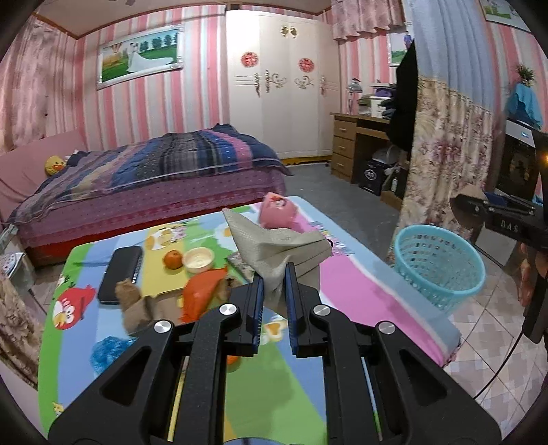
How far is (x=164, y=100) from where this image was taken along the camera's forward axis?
230.7cm

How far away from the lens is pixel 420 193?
757 mm

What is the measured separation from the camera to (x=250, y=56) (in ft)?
6.446

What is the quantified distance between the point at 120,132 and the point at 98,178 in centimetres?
198.8

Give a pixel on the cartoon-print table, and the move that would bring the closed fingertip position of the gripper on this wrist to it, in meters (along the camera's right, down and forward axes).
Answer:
(360,291), offset (0.145, 0.089, 0.189)

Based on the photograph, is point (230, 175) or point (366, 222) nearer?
point (230, 175)

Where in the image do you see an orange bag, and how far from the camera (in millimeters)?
(202, 291), 277 millimeters

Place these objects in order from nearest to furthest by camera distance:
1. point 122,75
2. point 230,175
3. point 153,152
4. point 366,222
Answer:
point 230,175 → point 153,152 → point 366,222 → point 122,75

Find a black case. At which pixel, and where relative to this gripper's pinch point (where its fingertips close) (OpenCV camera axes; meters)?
(122,274), offset (-0.298, 0.076, 0.197)

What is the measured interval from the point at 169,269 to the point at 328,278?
30.1 centimetres

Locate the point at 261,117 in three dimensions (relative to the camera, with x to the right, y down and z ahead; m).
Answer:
(-0.155, -1.218, 2.370)

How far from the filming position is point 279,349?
241 mm

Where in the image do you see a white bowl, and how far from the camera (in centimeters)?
[198, 259], 38.7 centimeters

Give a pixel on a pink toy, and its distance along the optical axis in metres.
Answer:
(277, 215), 0.455 metres

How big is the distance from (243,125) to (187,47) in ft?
5.074

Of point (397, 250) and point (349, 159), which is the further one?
point (349, 159)

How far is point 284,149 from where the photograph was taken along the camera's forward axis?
8.760 ft

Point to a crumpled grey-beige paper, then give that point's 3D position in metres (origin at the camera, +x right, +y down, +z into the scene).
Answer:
(277, 245), at (0.002, 0.016, 0.120)

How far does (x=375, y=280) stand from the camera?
337 mm

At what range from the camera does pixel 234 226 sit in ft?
0.419

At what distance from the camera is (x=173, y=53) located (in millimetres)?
1997

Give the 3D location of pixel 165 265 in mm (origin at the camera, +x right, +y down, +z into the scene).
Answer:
(-214, 94, 372)

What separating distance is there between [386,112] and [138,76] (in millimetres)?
3040
